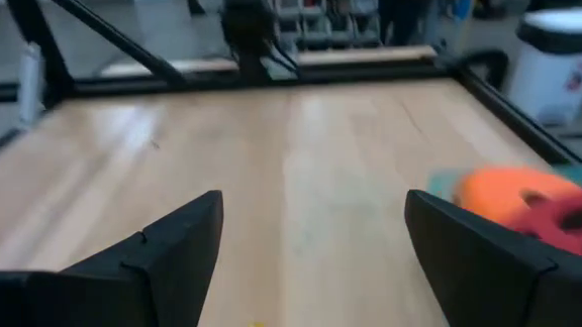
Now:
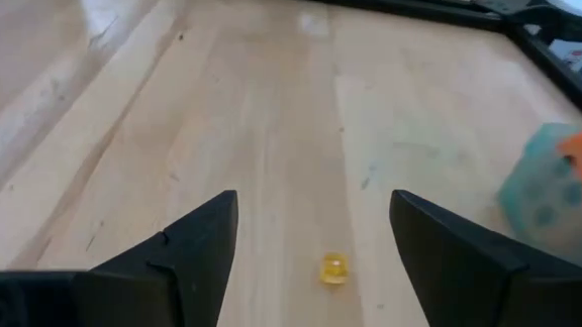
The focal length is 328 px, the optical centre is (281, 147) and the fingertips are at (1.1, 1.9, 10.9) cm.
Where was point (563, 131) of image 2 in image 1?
[453, 175]
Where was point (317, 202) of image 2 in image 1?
[252, 274]
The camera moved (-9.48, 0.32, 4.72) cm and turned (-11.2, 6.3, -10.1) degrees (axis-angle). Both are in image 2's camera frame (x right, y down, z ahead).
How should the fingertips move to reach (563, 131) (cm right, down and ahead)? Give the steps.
Match in image 1: (453, 175)
Lens distortion: small
Corrected for the turn = (453, 175) rotated by (11.2, -6.3, 10.1) degrees = (407, 136)
Disparity in x = 407 − 563 = -156 px
Pixels from centre = 407 − 281 = 126 px
Depth = (focal length × move right − pixels from centre × move ahead) ÷ disparity = (328 × (-9.48) − 126 × 4.72) ÷ (-156) = (-3109.44 − 594.72) ÷ (-156) = -3704.16 ÷ (-156) = 23.7 cm
Right of the camera ≈ 20.6 cm
Down from the camera ≈ -1.2 cm
From the fingertips = (right, down, depth) − fingertips = (20.6, -1.2, 23.7) − (1.1, 1.9, 10.9) = (19.5, -3.1, 12.8) cm
If I closed now, would that point be between the fingertips? no
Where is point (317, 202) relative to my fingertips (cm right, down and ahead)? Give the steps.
Match in image 1: (252, 274)
Lens distortion: small
Corrected for the turn = (252, 274) rotated by (11.2, -6.3, 10.1) degrees = (202, 197)
Disparity in x = 202 − 317 = -115 px
Pixels from centre = 202 − 281 = -79 px
Depth = (focal length × move right − pixels from centre × move ahead) ÷ disparity = (328 × (-9.48) − (-79) × 4.72) ÷ (-115) = (-3109.44 − (-372.88)) ÷ (-115) = -2736.56 ÷ (-115) = 23.8 cm
Right of the camera = (x − centre x) × depth ÷ focal length = (317 − 281) × 23.8 ÷ 328 = 2.6 cm
Down from the camera = (y − centre y) × depth ÷ focal length = (202 − 147) × 23.8 ÷ 328 = 4.0 cm
From the fingertips = (right, down, depth) − fingertips = (2.6, 4.0, 23.8) − (1.1, 1.9, 10.9) = (1.5, 2.1, 12.9) cm
If I closed now, would that point be between the fingertips? no
